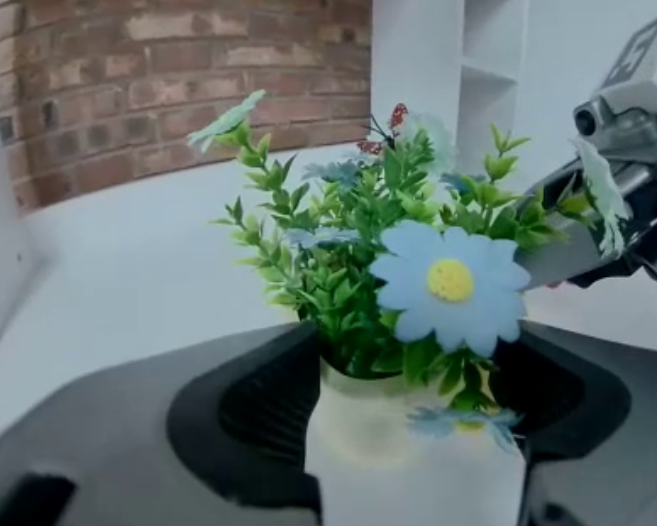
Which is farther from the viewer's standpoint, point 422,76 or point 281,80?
point 281,80

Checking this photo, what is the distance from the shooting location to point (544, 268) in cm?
9.6

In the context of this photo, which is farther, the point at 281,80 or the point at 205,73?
the point at 281,80

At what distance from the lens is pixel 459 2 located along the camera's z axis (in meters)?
0.225

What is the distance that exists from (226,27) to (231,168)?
273 millimetres

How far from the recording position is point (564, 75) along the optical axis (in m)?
0.294

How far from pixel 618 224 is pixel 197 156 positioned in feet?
1.947

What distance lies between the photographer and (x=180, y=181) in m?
0.415

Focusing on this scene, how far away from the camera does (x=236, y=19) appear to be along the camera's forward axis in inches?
14.15

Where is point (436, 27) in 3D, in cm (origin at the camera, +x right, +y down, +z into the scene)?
(15.5, -38.6, 28.0)

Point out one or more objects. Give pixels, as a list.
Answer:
- small cream flower pot [408,477]
- blue daisy [451,283]

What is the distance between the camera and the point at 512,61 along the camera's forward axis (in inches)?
14.50

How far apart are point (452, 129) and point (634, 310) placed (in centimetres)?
37.1

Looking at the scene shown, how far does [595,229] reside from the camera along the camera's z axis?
72mm

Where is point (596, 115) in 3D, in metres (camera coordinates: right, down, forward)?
(0.150, -0.078, 0.077)

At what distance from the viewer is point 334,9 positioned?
0.407m

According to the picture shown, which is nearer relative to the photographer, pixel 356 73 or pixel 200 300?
pixel 200 300

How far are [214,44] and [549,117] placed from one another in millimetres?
740
